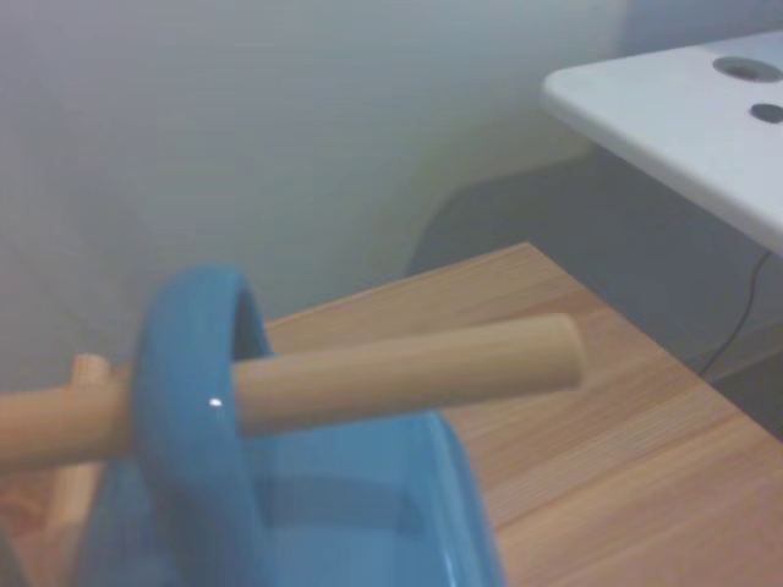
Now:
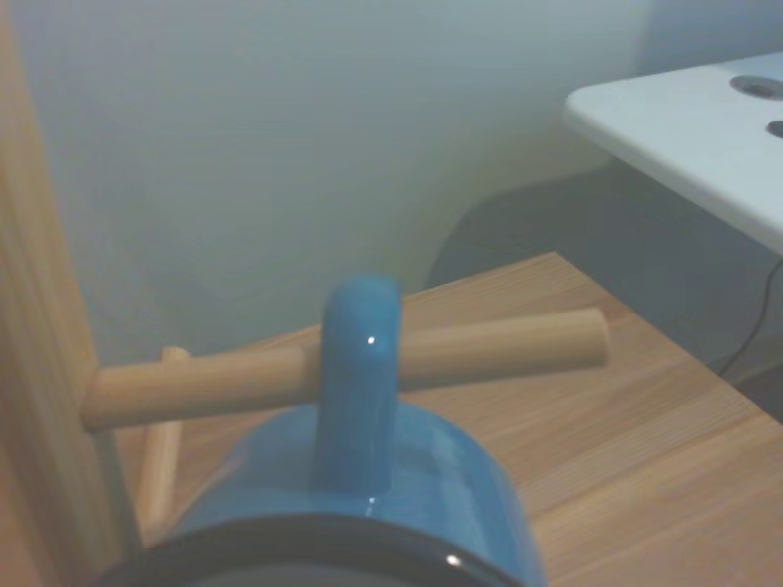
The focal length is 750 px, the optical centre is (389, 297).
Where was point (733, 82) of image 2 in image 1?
[716, 64]
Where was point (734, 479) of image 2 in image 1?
[711, 487]
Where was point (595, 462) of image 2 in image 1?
[563, 469]
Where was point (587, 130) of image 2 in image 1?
[566, 114]
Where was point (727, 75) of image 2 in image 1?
[710, 56]
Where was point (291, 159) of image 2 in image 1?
[258, 145]
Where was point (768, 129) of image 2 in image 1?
[752, 112]
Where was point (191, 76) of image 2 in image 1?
[147, 56]
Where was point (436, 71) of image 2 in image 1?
[409, 52]
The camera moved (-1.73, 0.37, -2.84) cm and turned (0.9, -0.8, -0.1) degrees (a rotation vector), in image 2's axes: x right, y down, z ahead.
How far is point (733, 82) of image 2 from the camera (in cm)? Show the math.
In image 1: (716, 64)
Lens distortion: small
With the camera's turn undone = (716, 64) rotated by (-0.9, 0.8, 0.1) degrees = (727, 76)
Shift in x = 727 − 733 = -6 px, too small to triangulate
Estimated depth ≈ 81.0 cm
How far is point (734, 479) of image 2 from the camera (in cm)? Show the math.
In image 1: (711, 487)
Lens distortion: small
With the camera's turn undone = (711, 487) rotated by (-0.9, 0.8, 0.1) degrees = (724, 501)
Shift in y = 501 − 479 = 22 px
Pixels from centre = 501 − 297 = 204 px
Depth = (focal length × move down − pixels from centre × move ahead) / shift = (750 × 0.37 − 204 × (-2.84)) / 22 = (277.5 − (-579.36)) / 22 = 856.86 / 22 = 38.9 cm
